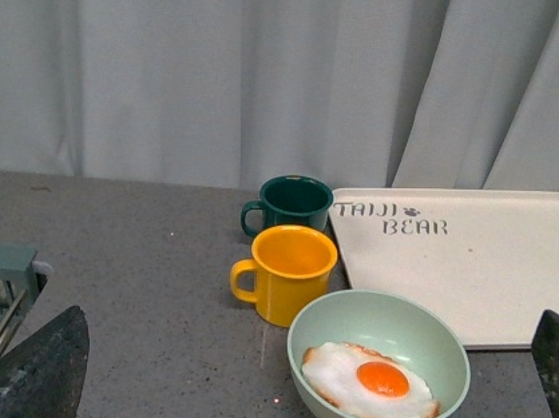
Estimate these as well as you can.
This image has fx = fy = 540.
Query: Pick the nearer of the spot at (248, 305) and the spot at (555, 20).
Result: Looks like the spot at (248, 305).
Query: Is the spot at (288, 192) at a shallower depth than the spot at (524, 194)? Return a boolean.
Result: true
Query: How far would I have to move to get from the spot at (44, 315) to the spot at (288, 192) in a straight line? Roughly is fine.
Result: About 11 inches, straight-line.
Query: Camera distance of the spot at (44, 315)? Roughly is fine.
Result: 19 inches.
